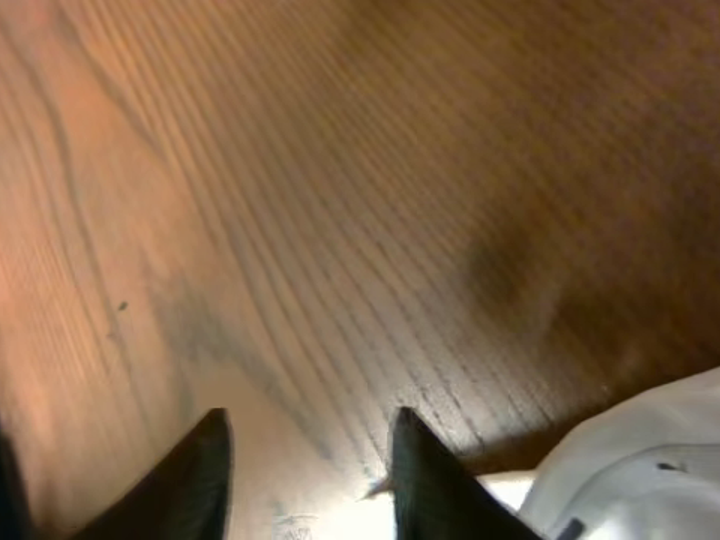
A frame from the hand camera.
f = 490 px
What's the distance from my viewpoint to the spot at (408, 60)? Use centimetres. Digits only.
15

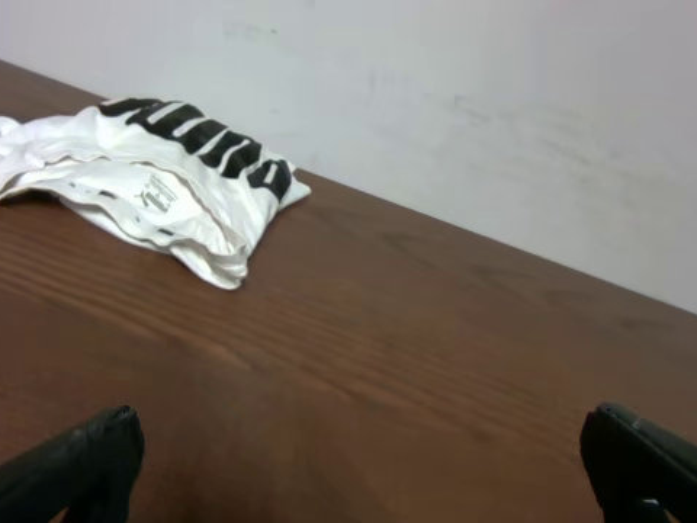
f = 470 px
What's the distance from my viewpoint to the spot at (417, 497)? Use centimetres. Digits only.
28

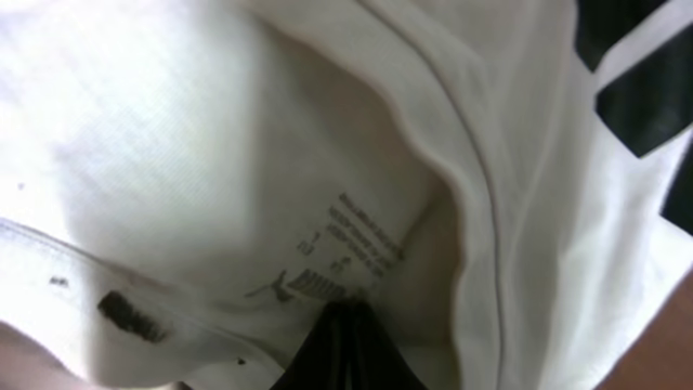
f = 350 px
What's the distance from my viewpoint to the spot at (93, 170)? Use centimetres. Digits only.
8

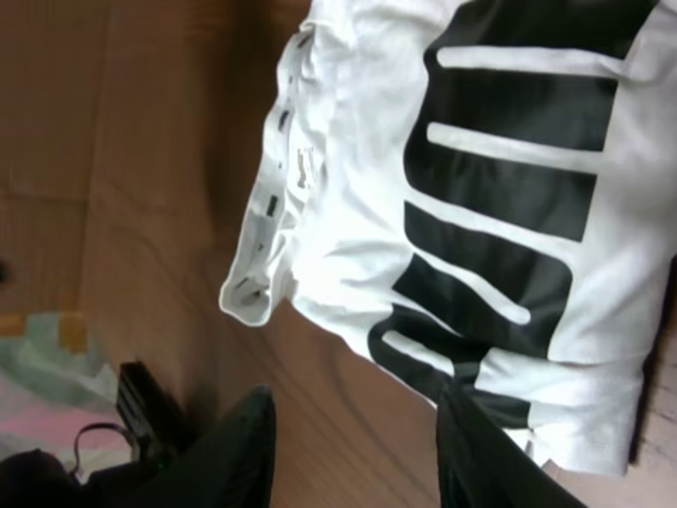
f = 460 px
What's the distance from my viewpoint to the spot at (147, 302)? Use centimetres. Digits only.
56

